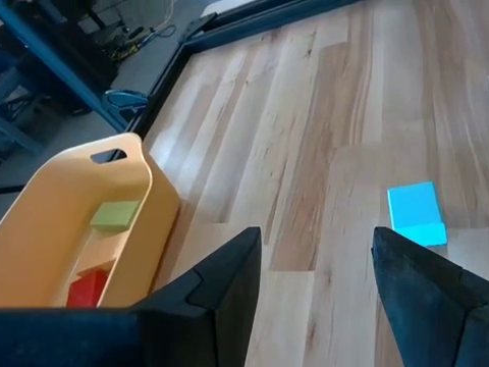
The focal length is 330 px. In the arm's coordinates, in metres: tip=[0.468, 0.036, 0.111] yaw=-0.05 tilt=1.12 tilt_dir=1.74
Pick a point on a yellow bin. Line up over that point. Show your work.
Yellow bin: at (55, 218)
Spot straight below the gripper: (391, 342)
Error right in the image ≈ -0.304 m
Error up in the image ≈ 0.140 m
Image right, in the arm's axes = (cos(yaw), sin(yaw)) = (cos(-0.05), sin(-0.05)) = (0.999, -0.050)
Image up, in the arm's axes = (-sin(yaw), cos(yaw)) = (0.050, 0.999)
Move = error right × image right + error up × image up = -0.304 × (0.999, -0.050) + 0.140 × (0.050, 0.999) = (-0.297, 0.155) m
New position = tip + move = (0.468, 0.036) + (-0.297, 0.155) = (0.171, 0.191) m
Length of the move = √((-0.297)² + 0.155²) = 0.335 m
Lined up before moving (within 0.02 m)? 0.335 ≥ 0.02, so no
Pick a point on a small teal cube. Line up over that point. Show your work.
Small teal cube: at (416, 213)
Spot straight below the gripper: (391, 342)
Error right in the image ≈ 0.033 m
Error up in the image ≈ 0.062 m
Image right, in the arm's axes = (cos(yaw), sin(yaw)) = (cos(-0.05), sin(-0.05)) = (0.999, -0.050)
Image up, in the arm's axes = (-sin(yaw), cos(yaw)) = (0.050, 0.999)
Move = error right × image right + error up × image up = 0.033 × (0.999, -0.050) + 0.062 × (0.050, 0.999) = (0.036, 0.060) m
New position = tip + move = (0.468, 0.036) + (0.036, 0.060) = (0.504, 0.096) m
Length of the move = √(0.036² + 0.060²) = 0.070 m
Lined up before moving (within 0.02 m)? 0.070 ≥ 0.02, so no
